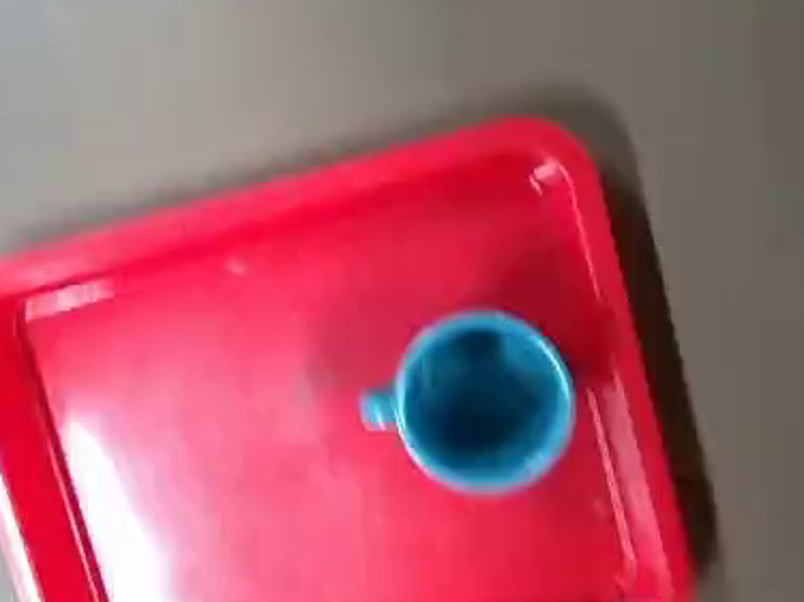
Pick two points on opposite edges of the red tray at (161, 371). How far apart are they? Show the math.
True size: about 32.9 cm
Opposite edges: (3, 537), (641, 369)
Apparent size = sqrt((641 - 3)^2 + (537 - 369)^2) = 660 px
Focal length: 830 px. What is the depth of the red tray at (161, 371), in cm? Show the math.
Distance from the camera = focal length * true size / apparent size = 830 * 32.9 / 660 = 41.4 cm
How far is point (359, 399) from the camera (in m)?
0.43
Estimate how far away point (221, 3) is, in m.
0.41
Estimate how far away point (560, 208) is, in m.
0.39
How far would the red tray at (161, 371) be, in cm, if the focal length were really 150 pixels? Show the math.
Distance from the camera = focal length * true size / apparent size = 150 * 32.9 / 660 = 7.5 cm
